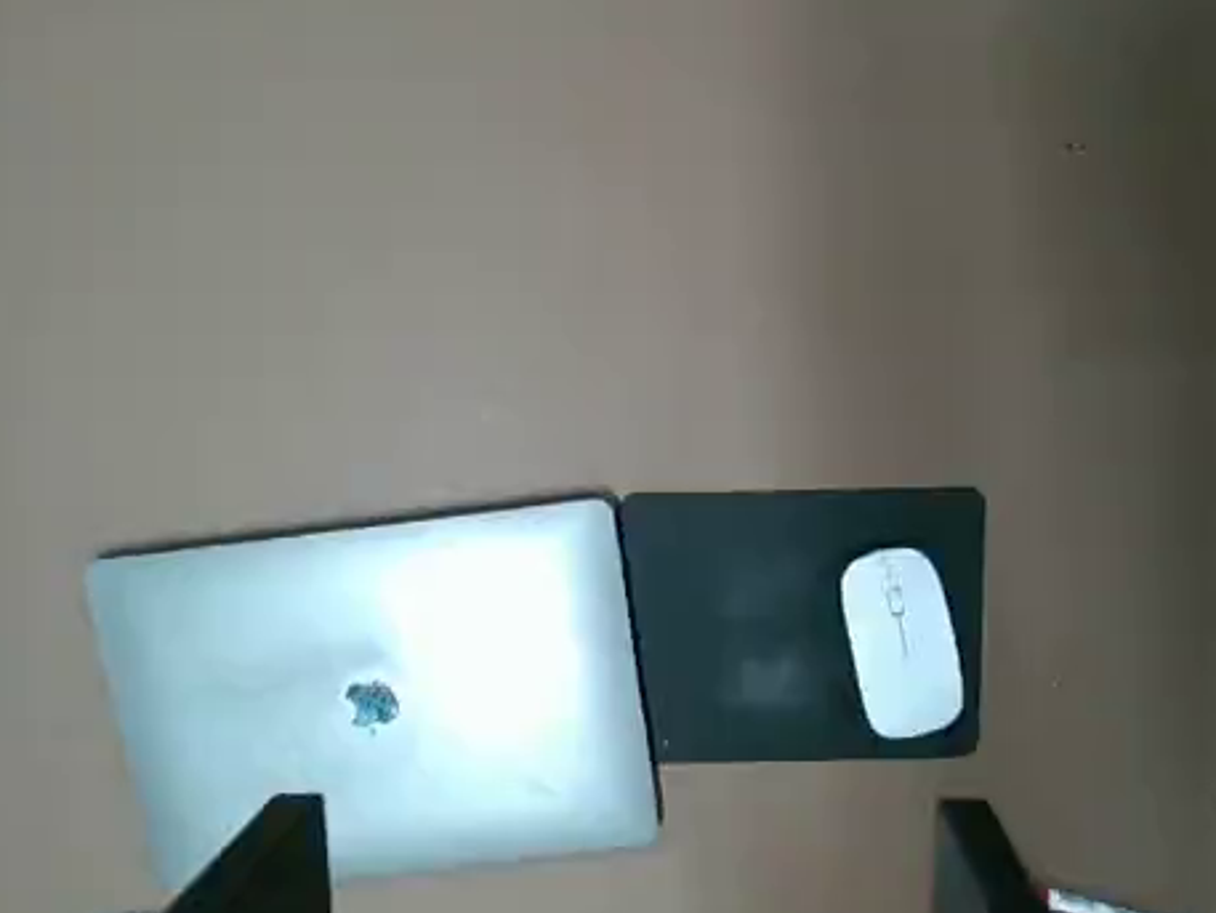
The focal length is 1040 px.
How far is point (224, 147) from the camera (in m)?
0.552
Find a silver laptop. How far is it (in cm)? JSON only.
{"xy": [432, 674], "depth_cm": 59.3}
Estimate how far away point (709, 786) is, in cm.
61.9
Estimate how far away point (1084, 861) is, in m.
0.629
